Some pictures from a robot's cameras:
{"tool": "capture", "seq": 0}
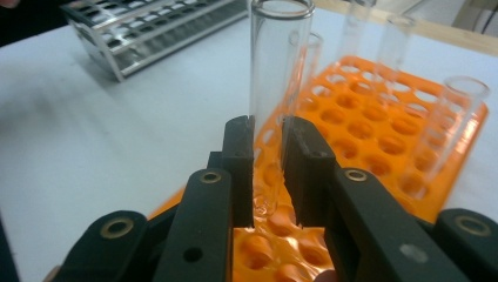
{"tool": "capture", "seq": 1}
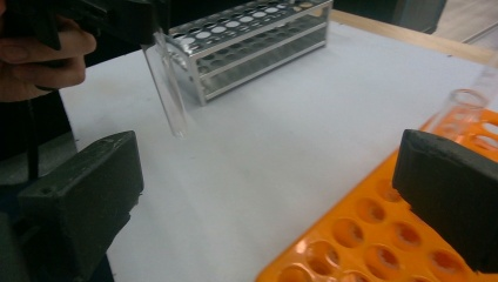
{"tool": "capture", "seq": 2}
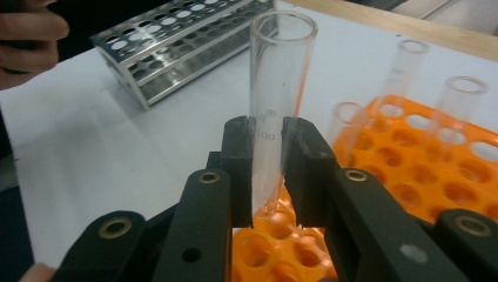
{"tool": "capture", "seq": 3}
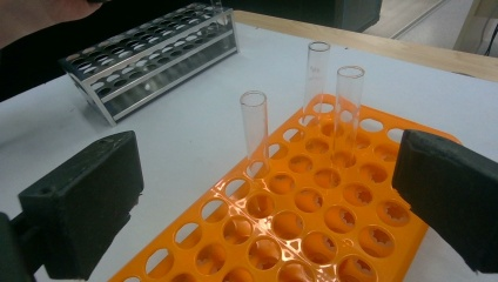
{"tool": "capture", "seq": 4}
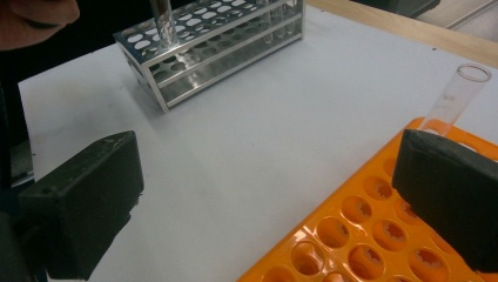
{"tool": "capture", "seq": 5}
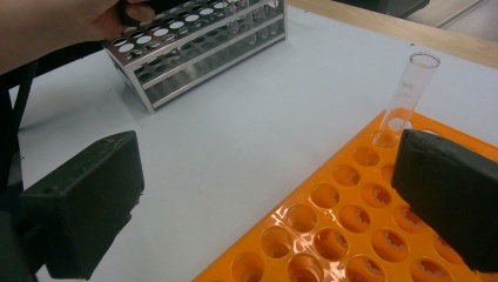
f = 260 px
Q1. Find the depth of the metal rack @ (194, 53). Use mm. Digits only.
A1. 328

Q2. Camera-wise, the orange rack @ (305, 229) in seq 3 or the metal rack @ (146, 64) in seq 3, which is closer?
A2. orange rack

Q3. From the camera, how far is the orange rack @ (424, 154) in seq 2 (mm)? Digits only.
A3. 177

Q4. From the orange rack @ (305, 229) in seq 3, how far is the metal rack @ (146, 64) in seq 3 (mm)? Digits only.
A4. 314

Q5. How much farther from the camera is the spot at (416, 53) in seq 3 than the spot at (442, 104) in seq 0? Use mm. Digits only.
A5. 289

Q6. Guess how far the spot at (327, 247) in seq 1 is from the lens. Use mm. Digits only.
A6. 148

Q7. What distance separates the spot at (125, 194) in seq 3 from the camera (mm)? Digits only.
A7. 75

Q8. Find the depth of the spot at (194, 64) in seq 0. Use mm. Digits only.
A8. 345

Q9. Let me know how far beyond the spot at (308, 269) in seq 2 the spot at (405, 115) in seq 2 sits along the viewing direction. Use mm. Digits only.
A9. 63

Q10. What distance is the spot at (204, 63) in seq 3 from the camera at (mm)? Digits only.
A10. 409

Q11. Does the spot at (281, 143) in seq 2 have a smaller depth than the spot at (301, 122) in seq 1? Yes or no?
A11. yes

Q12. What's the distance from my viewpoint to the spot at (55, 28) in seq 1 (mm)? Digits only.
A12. 161

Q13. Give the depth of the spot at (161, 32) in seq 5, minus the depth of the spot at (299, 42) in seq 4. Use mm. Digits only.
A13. -78

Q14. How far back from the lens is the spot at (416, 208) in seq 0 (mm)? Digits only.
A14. 140

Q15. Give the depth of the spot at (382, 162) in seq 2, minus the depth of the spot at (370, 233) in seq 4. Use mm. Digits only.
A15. 30

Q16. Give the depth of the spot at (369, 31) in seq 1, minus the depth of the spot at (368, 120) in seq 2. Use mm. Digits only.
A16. 304

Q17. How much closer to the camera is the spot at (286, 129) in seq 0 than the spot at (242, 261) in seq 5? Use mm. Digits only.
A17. 68

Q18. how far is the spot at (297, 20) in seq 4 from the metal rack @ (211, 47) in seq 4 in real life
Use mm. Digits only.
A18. 143

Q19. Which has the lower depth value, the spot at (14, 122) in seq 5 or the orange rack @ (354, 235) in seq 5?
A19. orange rack @ (354, 235) in seq 5

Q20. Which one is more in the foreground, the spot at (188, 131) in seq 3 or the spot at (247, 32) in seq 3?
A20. spot at (188, 131) in seq 3

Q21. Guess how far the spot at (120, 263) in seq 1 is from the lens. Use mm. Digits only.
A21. 203

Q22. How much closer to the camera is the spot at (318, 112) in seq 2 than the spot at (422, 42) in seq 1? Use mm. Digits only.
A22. 170

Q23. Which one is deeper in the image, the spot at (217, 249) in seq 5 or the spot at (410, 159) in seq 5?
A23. spot at (217, 249) in seq 5

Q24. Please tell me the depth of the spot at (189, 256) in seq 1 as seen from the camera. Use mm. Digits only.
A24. 201

